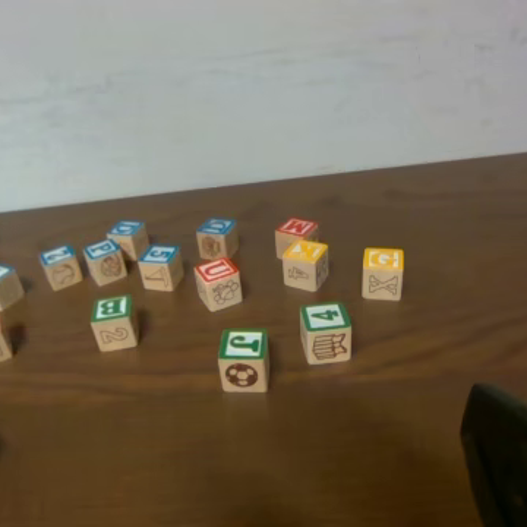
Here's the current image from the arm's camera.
finger-to-yellow block seen at (381, 258) gap: 31.5 centimeters
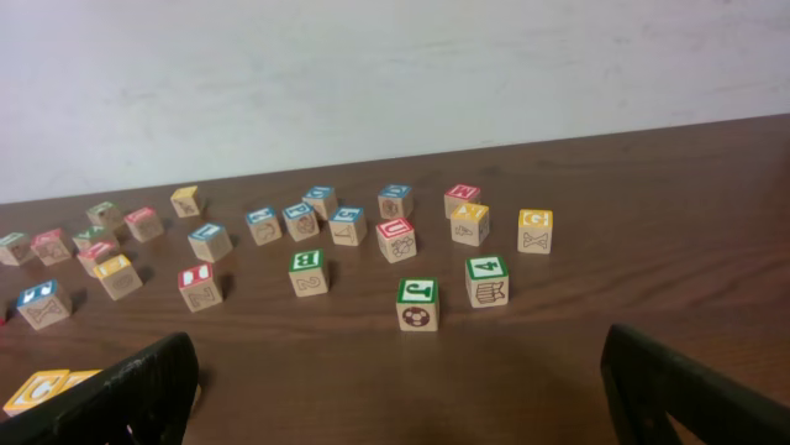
finger-to-yellow block seen at (533, 218) gap: 31.5 centimeters
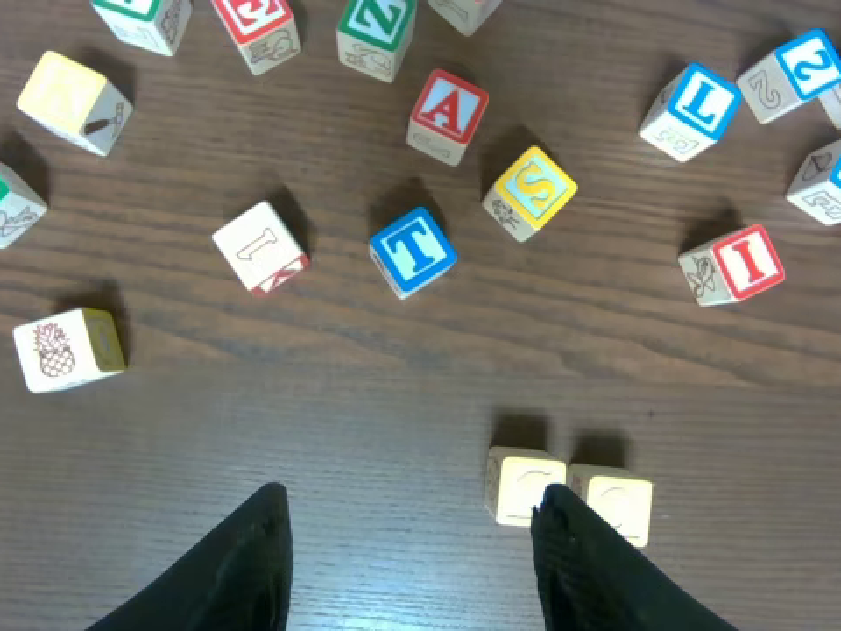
finger-to-pale block seen at (522, 470) gap: 17.2 centimeters
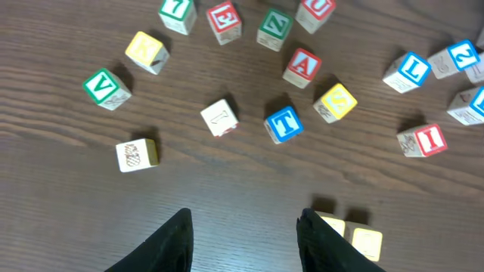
finger-to-yellow block seen at (145, 46) gap: 23.8 centimeters
